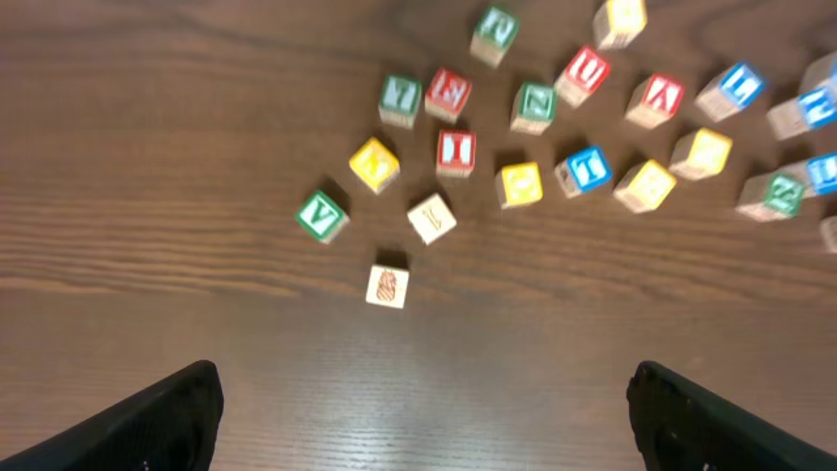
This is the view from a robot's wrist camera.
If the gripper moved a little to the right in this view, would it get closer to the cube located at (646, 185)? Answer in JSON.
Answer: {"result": "yes"}
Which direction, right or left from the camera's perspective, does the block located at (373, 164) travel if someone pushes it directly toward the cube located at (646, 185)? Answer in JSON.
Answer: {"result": "right"}
